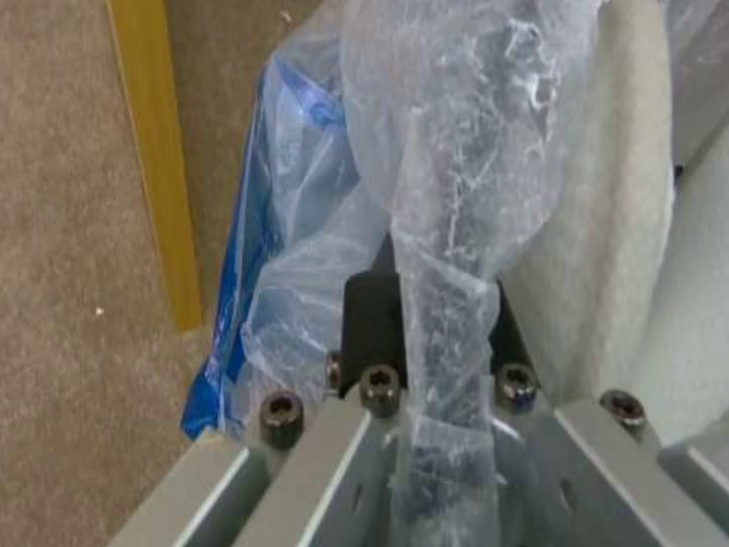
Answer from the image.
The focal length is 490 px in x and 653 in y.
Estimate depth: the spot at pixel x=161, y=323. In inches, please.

Close to 16 in.

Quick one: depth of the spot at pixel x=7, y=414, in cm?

The depth is 36 cm.

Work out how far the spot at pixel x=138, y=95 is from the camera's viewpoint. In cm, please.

Somewhere near 26 cm.

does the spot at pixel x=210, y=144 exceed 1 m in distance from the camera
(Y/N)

N.

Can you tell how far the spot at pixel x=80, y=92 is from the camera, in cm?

50 cm or so.

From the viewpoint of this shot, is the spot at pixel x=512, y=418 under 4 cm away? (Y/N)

N.

